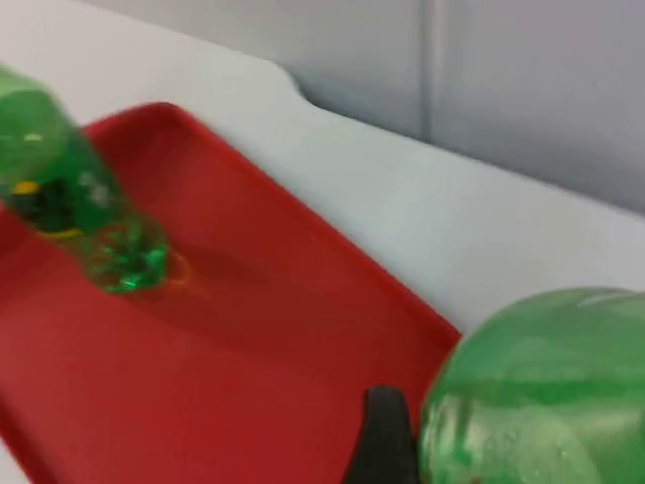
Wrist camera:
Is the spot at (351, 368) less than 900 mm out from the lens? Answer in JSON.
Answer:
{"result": true}
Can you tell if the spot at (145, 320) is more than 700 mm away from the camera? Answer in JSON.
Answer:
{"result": false}
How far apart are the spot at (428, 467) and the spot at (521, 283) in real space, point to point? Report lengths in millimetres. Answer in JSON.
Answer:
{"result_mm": 362}
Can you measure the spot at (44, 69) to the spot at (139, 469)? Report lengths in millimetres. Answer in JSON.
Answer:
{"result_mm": 394}
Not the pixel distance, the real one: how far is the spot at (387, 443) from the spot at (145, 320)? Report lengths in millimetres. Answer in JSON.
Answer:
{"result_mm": 383}
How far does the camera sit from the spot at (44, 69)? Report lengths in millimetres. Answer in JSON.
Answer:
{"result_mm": 585}
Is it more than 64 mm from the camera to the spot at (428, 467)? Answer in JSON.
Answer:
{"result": true}
